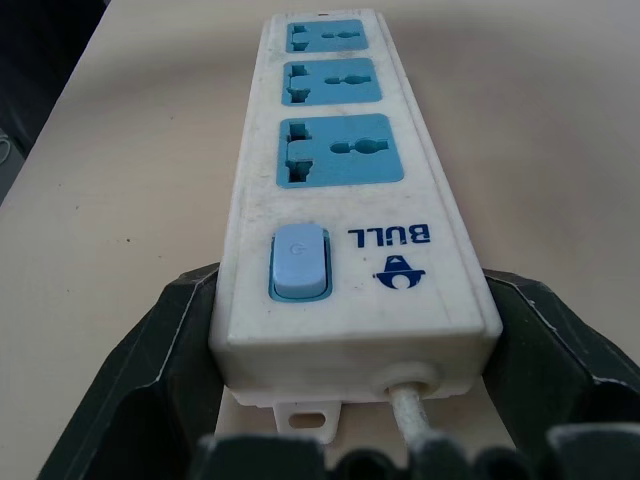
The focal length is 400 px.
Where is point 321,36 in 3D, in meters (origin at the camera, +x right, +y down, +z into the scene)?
(0.003, -0.083, 0.160)

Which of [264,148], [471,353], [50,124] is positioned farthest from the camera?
[50,124]

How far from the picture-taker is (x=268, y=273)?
0.264 ft

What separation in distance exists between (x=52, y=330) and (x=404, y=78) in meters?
0.139

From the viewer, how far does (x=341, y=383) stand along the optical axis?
80mm

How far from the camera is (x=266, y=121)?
0.396 feet

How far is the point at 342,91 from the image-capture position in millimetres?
130

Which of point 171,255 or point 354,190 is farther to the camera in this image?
point 171,255

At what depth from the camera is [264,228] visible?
8.9 cm

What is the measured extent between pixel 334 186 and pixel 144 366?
0.191ft

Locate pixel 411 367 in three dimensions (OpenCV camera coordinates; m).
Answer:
(0.018, 0.024, 0.075)

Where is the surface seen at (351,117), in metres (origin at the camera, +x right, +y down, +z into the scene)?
(0.011, -0.037, 0.118)

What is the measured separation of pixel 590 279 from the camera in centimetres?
11.8

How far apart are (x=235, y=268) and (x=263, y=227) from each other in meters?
0.012

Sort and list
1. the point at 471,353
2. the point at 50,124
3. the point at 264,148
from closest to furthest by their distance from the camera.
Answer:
the point at 471,353
the point at 264,148
the point at 50,124

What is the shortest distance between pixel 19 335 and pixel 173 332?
3.38 inches

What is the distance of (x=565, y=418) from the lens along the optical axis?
6.1cm

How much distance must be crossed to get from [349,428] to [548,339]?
0.178ft

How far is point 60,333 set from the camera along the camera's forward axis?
11.8 centimetres

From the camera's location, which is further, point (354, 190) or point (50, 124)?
point (50, 124)

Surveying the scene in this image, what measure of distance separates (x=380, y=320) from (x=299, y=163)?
52 millimetres

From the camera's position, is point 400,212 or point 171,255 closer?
point 400,212

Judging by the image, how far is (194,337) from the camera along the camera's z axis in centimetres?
6.9
